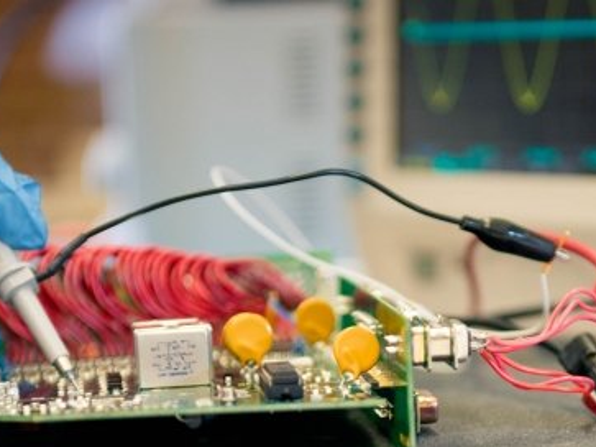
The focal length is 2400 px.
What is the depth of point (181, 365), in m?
0.665
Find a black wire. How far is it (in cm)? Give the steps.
Pixel: (235, 189)
Edge pixels: (36, 273), (457, 219)
Span in the image = √((457 - 36)² + (273 - 219)²) = 424 px
True span ≈ 12.5 cm
Depth = focal length × true span / span in the image = 2400 × 12.5 / 424 = 70.8 cm
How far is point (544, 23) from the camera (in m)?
0.949
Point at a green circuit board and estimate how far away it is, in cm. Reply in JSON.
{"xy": [212, 393], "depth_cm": 65.8}
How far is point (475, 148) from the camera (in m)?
0.991
